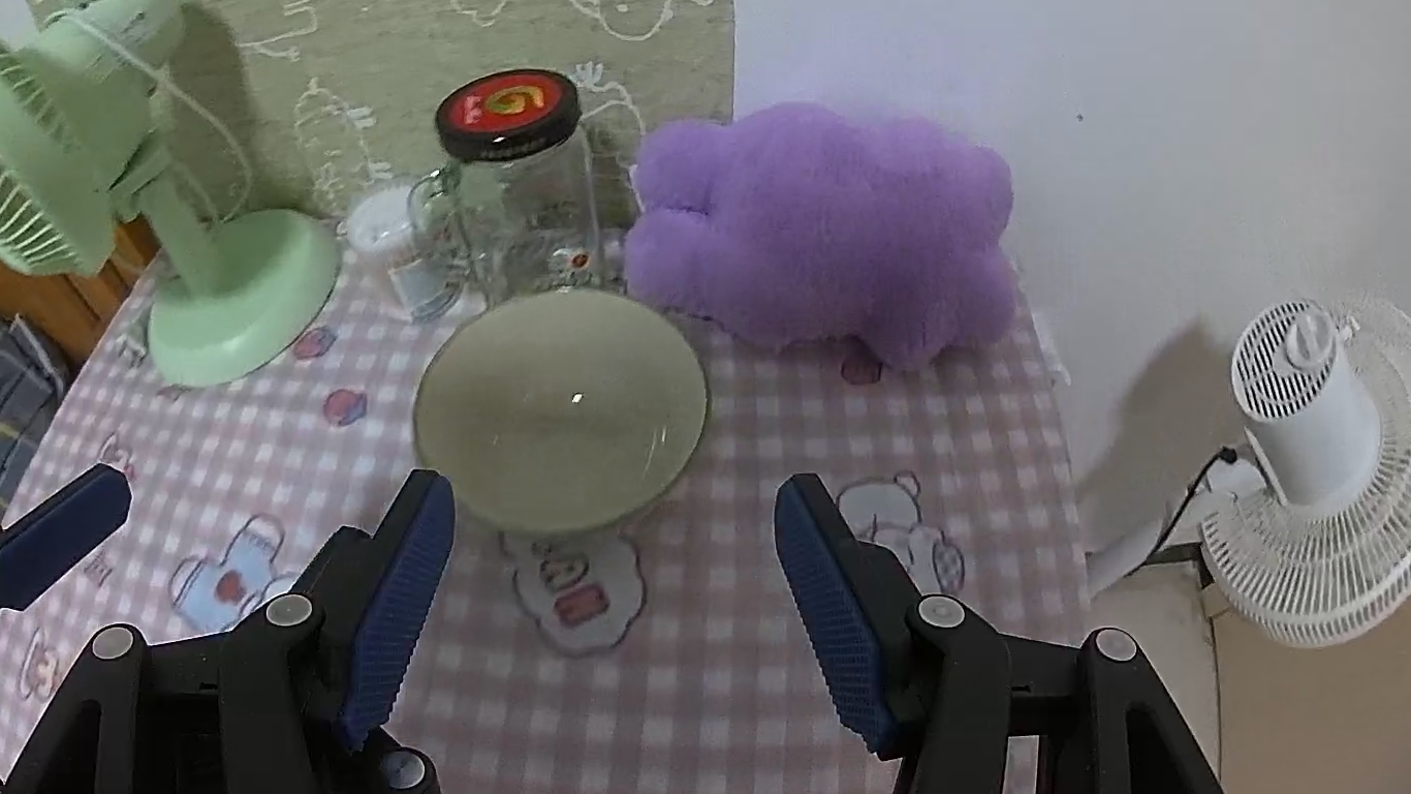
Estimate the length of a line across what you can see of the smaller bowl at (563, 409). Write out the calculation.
Real size ~ 12.6 cm
Opposite edges: (414, 411), (707, 411)
Size in pixels = 707 - 414 = 293 px
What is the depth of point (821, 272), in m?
0.312
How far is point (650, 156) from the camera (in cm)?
35.6
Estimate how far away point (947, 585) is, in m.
0.253
